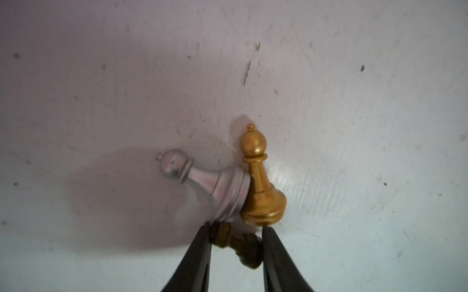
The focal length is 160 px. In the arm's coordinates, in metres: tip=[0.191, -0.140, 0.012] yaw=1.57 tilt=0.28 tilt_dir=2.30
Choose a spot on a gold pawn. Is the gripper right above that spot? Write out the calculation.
Gold pawn: pixel (262, 211)
Spot straight below the gripper: (234, 235)
Offset right in the picture ≈ 0.012 m
Offset up in the picture ≈ 0.023 m
Picture right, in the arm's axes = (cos(yaw), sin(yaw)) = (cos(1.57), sin(1.57)) = (0.001, 1.000)
Picture up, in the arm's axes = (-sin(yaw), cos(yaw)) = (-1.000, 0.001)
Move = offset right × picture right + offset up × picture up = 0.012 × (0.001, 1.000) + 0.023 × (-1.000, 0.001) = (-0.023, 0.012) m
Target = tip + move = (0.191, -0.140) + (-0.023, 0.012) = (0.168, -0.128) m
Length of the move = √((-0.023)² + 0.012²) = 0.026 m
Lined up (within 0.02 m)? 0.026 ≥ 0.02, so no
